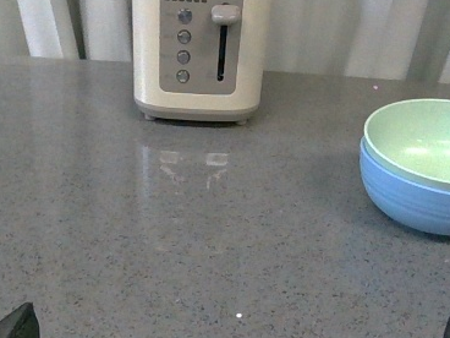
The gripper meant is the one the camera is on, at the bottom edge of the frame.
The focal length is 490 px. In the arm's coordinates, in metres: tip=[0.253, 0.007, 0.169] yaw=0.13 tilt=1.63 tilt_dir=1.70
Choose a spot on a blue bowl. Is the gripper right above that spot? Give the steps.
Blue bowl: at (418, 206)
Spot straight below the gripper: below the image
Error right in the image ≈ 0.167 m
Error up in the image ≈ 0.252 m
Image right, in the arm's axes = (cos(yaw), sin(yaw)) = (cos(0.13), sin(0.13)) = (0.992, 0.130)
Image up, in the arm's axes = (-sin(yaw), cos(yaw)) = (-0.130, 0.992)
Move = error right × image right + error up × image up = 0.167 × (0.992, 0.130) + 0.252 × (-0.130, 0.992) = (0.133, 0.272) m
Target = tip + move = (0.253, 0.007) + (0.133, 0.272) = (0.386, 0.279) m
Distance to move = √(0.133² + 0.272²) = 0.303 m
Lined up (within 0.02 m)? 0.303 ≥ 0.02, so no
